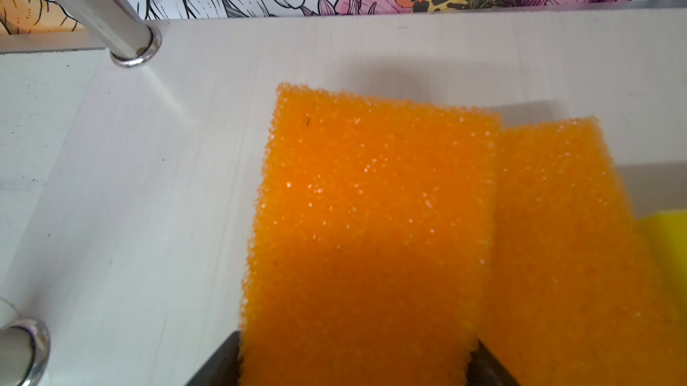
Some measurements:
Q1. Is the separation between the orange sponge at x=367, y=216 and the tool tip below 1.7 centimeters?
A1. No.

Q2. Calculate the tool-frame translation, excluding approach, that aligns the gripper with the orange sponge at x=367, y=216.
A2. Right 0.4 centimeters; up 3.9 centimeters.

